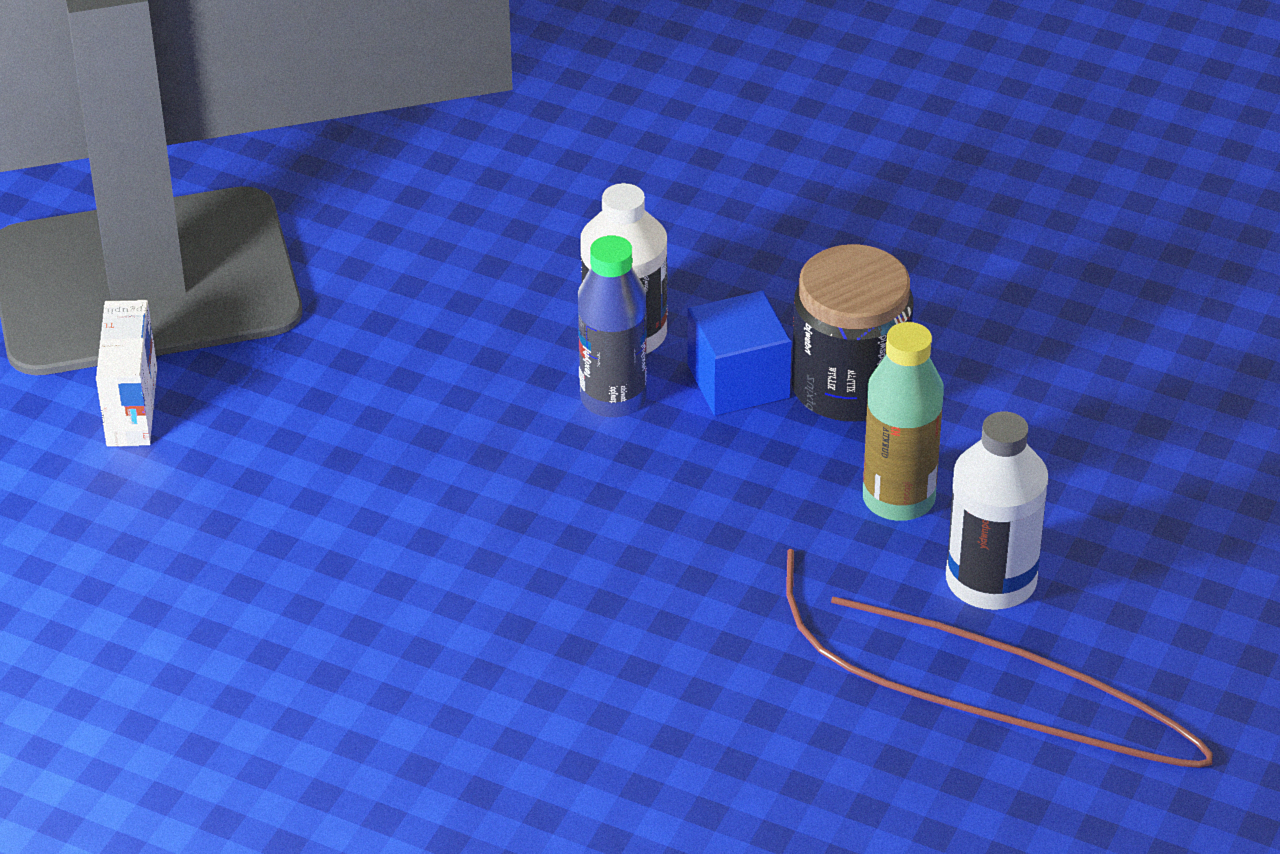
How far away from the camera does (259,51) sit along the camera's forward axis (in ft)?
8.14

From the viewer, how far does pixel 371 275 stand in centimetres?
261.1

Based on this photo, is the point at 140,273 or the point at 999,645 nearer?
the point at 999,645

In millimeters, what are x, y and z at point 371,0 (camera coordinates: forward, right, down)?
(2476, -192, -306)

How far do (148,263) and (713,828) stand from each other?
2.138 ft

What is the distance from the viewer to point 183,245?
2.62 meters

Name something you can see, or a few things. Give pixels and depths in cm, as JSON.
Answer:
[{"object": "monitor", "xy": [184, 91], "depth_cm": 248.9}]

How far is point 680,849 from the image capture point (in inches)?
86.85

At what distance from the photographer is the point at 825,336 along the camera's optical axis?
2434 mm

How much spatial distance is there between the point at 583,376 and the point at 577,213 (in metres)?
0.22

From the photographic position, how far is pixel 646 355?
2.49 metres

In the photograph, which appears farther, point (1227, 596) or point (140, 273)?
point (140, 273)

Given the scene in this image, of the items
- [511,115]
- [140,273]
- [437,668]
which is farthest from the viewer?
[511,115]

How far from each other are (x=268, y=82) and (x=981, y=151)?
57.8 cm

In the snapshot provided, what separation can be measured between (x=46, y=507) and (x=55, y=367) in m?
0.14

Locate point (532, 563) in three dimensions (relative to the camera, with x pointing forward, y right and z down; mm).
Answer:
(2391, -74, 94)

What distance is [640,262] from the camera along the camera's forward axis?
2483 millimetres

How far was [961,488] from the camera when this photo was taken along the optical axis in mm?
2300
